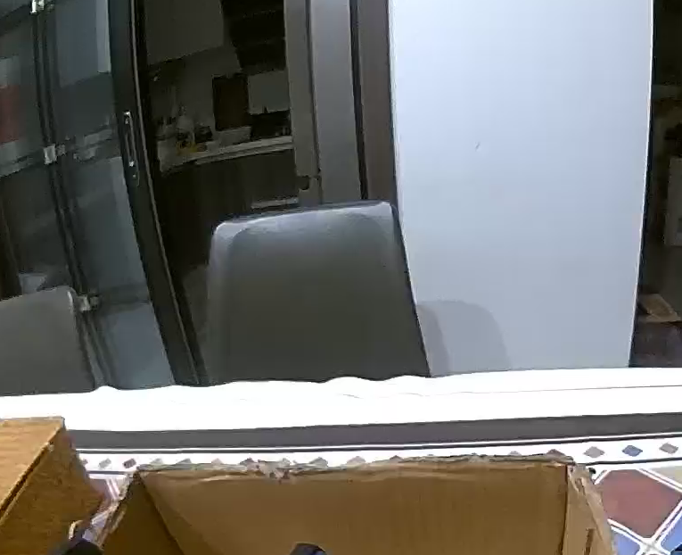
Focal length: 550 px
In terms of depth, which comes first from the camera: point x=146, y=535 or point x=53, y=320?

point x=146, y=535

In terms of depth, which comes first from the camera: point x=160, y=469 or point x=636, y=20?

point x=160, y=469

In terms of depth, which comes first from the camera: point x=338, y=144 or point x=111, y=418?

point x=111, y=418

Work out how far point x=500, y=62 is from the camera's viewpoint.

1148 mm

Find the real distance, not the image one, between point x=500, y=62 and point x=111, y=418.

1036 mm

